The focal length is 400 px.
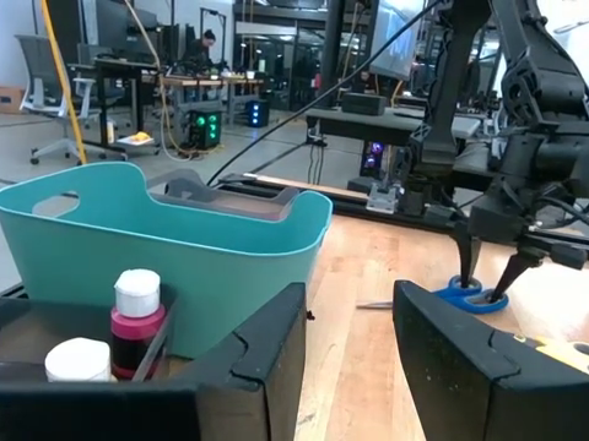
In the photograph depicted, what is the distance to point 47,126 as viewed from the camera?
509.7 centimetres

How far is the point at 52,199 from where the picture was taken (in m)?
0.426

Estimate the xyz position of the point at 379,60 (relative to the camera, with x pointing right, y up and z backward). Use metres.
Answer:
(0.228, 0.426, -1.053)

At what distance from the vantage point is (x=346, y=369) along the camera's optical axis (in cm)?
35.0

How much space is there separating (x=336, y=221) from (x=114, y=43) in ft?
12.608

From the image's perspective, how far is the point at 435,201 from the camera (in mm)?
727

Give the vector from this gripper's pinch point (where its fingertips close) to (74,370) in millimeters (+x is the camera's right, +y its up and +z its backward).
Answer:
(-117, -50, -78)

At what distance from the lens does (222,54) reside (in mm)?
4725

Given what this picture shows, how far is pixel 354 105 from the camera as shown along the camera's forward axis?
1.119 meters

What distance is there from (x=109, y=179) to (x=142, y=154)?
153.18 inches

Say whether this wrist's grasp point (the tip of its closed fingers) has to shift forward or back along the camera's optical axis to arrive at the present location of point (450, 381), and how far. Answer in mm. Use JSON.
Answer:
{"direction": "back", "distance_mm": 39}

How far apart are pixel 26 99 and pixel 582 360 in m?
4.418

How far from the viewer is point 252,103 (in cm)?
501.5

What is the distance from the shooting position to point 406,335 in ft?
0.304

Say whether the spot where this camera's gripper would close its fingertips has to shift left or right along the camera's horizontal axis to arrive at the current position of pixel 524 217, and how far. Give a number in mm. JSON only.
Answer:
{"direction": "right", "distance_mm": 227}

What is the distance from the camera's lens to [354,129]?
1.079 meters

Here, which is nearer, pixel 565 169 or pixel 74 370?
pixel 74 370

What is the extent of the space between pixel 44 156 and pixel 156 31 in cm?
160.5

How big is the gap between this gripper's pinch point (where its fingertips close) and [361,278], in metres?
0.414

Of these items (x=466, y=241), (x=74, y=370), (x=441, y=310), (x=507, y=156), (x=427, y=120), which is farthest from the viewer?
(x=427, y=120)

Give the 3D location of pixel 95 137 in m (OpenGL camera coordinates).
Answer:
(-1.906, 0.792, -3.877)

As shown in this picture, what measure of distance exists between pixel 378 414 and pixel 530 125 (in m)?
0.330

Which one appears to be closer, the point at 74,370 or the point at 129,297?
the point at 74,370

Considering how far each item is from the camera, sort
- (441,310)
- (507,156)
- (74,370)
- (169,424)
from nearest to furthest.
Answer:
1. (169,424)
2. (441,310)
3. (74,370)
4. (507,156)

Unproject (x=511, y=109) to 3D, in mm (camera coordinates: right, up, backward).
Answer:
(244, 125, -436)

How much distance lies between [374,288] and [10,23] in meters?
5.985

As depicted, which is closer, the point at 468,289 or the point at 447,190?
the point at 468,289
